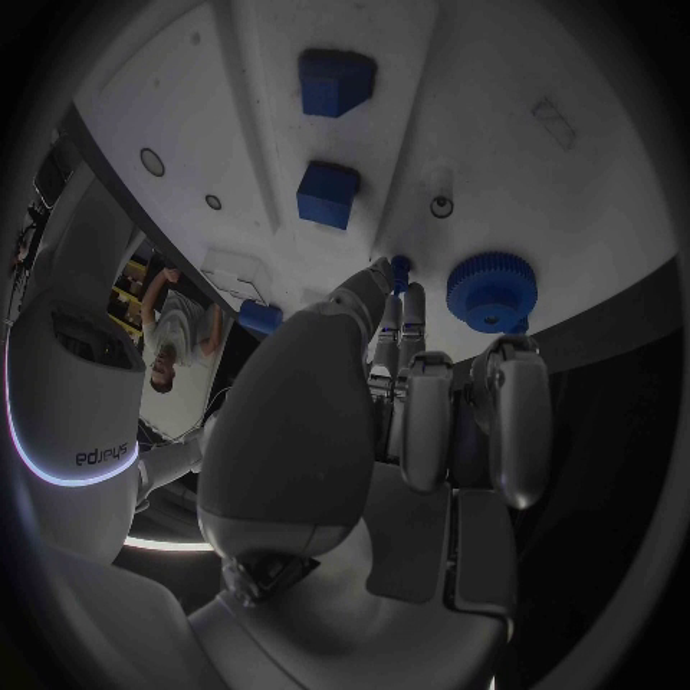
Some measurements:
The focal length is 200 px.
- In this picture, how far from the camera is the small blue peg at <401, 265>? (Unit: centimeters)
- 11.9 centimeters
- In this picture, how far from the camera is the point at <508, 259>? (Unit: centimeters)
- 8.3 centimeters
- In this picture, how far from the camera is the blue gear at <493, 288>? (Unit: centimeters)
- 9.3 centimeters
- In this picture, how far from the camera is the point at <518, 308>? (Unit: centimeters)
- 9.7 centimeters
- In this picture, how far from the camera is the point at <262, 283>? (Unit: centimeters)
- 17.7 centimeters
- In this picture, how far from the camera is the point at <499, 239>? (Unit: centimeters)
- 8.0 centimeters
